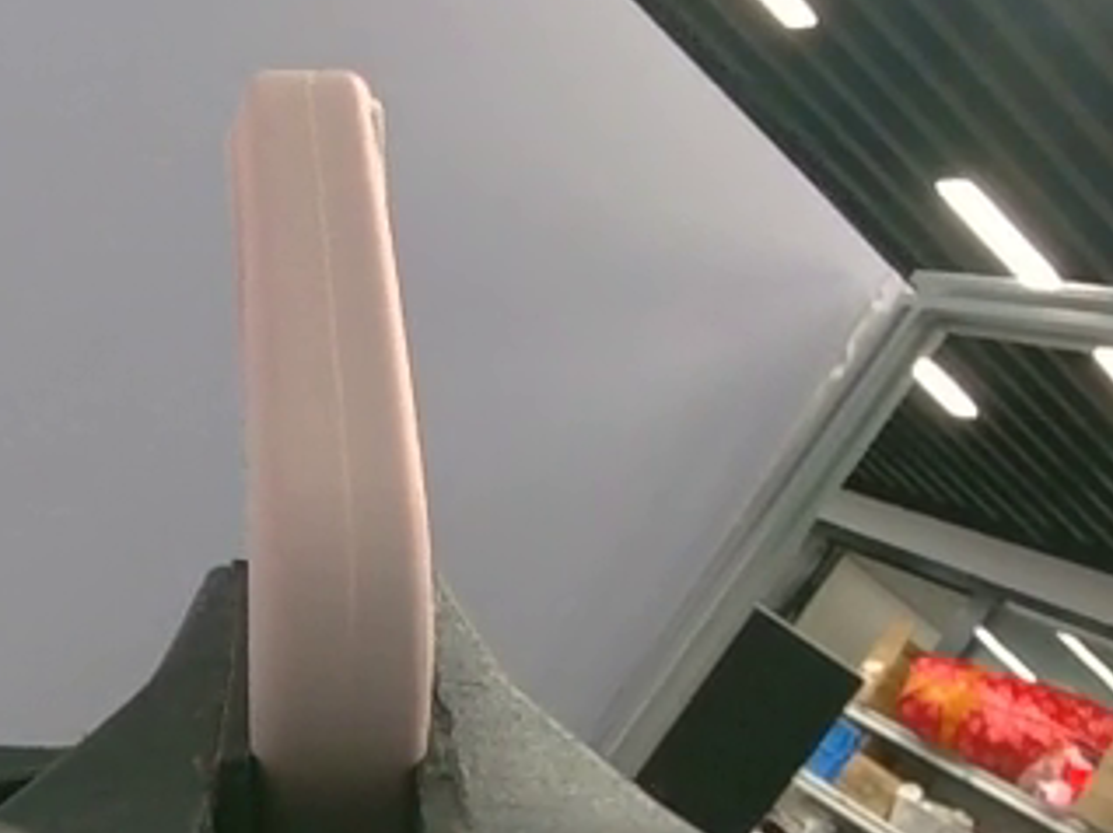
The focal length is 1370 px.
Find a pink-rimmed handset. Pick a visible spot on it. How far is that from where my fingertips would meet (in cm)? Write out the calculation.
Where the fingertips would meet: at (338, 593), depth ≈ 14.9 cm
Pink-rimmed handset: at (337, 498), depth ≈ 9.6 cm
Forward = object depth − fingertip depth = 9.6 − 14.9 = -5.3 cm
Right of the fingertips ≈ 0.1 cm
Down from the fingertips ≈ -1.3 cm
Distance = √(forward² + right² + down²) = √((-5.3)² + 0.1² + (-1.3)²) = 5.5 cm
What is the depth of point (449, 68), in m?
0.853
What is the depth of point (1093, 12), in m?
2.358
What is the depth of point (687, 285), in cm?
93.3
